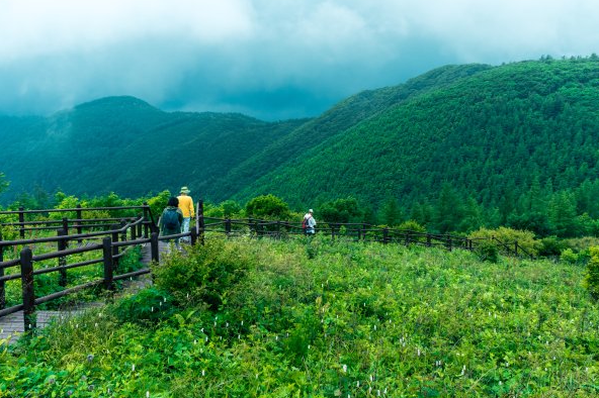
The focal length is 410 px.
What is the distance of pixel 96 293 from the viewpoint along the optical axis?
7.47m

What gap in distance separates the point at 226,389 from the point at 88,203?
1573 inches

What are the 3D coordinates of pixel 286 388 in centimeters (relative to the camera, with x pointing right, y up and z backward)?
(-13, -209, -453)

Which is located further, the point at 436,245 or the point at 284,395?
the point at 436,245

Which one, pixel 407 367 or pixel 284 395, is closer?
pixel 284 395

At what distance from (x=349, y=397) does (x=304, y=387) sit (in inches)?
33.2

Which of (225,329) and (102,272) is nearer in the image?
(225,329)

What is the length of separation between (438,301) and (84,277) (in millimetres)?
7394

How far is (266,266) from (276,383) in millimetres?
5111

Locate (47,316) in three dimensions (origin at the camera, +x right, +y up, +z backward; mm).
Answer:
(-3739, -1763, -6330)

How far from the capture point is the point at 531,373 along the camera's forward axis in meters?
5.35

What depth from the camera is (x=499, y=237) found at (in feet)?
132

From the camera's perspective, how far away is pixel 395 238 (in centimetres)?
2800

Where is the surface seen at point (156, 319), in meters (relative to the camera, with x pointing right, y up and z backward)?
(-2.27, -1.94, -6.70)

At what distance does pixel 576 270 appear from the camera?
20887 millimetres

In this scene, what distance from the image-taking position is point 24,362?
4.57m

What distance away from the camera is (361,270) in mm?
11238

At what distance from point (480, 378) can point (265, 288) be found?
4301 mm

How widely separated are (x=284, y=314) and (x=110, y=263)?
10.4ft

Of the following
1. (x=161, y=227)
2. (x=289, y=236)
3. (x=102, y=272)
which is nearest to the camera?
(x=102, y=272)

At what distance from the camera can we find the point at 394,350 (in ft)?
19.2

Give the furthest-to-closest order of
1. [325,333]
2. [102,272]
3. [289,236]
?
1. [289,236]
2. [102,272]
3. [325,333]

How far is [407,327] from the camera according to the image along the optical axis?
7150 mm
